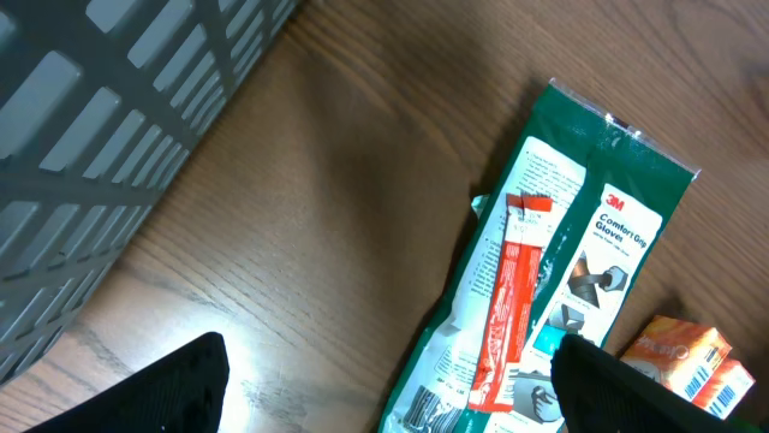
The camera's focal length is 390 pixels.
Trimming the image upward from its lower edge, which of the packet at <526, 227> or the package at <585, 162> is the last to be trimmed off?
the package
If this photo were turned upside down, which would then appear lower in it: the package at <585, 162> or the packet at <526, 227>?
the package
